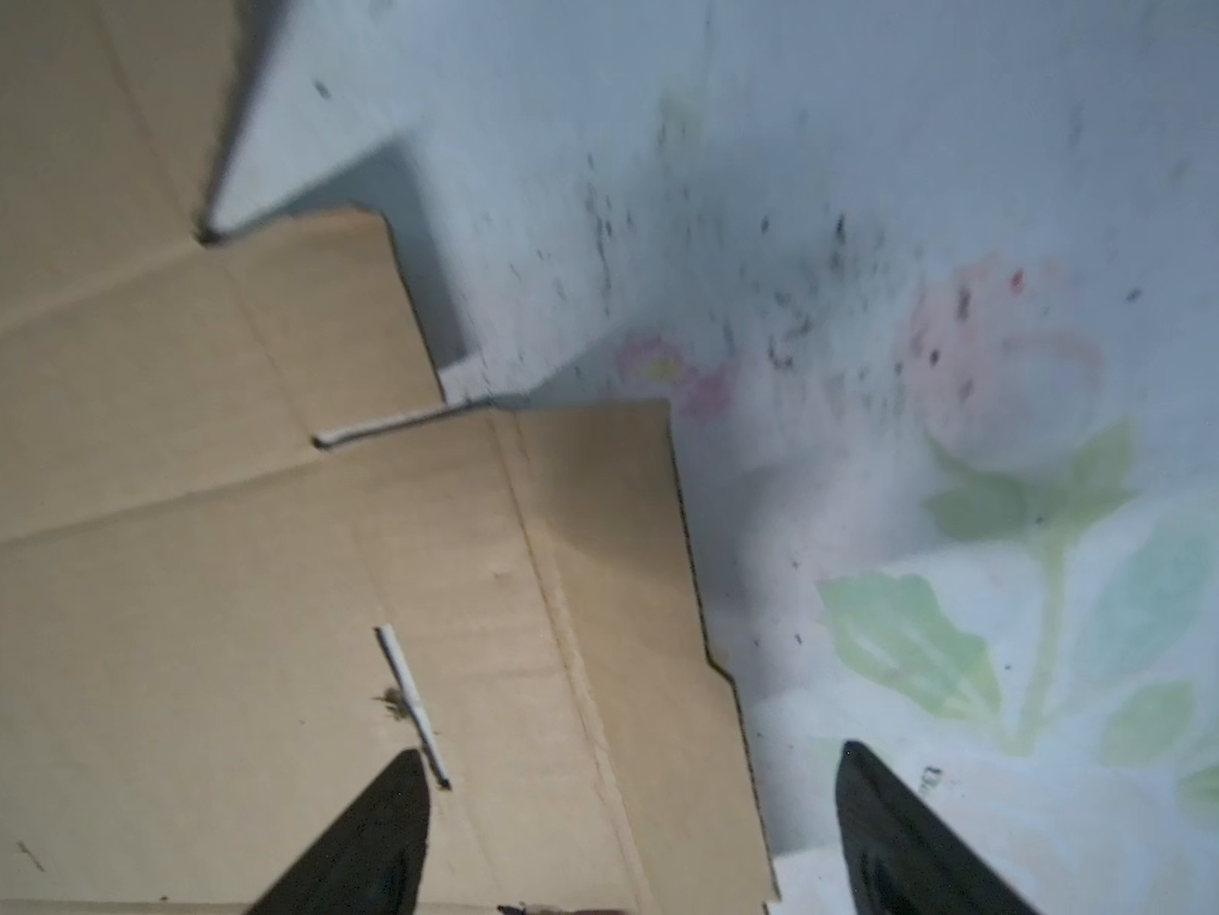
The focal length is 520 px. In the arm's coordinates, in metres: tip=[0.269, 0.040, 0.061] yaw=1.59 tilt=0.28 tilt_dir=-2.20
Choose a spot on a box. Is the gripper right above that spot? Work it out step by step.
Box: at (197, 555)
Spot straight below the gripper: (656, 631)
Error right in the image ≈ -0.138 m
Error up in the image ≈ 0.011 m
Image right, in the arm's axes = (cos(yaw), sin(yaw)) = (cos(1.59), sin(1.59)) = (-0.019, 1.000)
Image up, in the arm's axes = (-sin(yaw), cos(yaw)) = (-1.000, -0.019)
Move = error right * image right + error up * image up = -0.138 * (-0.019, 1.000) + 0.011 * (-1.000, -0.019) = (-0.008, -0.138) m
Goal = tip + move = (0.269, 0.040) + (-0.008, -0.138) = (0.261, -0.098) m
Length of the move = sqrt((-0.008)^2 + (-0.138)^2) = 0.138 m
Lined up (within 0.02 m)? 0.138 >= 0.02, so no
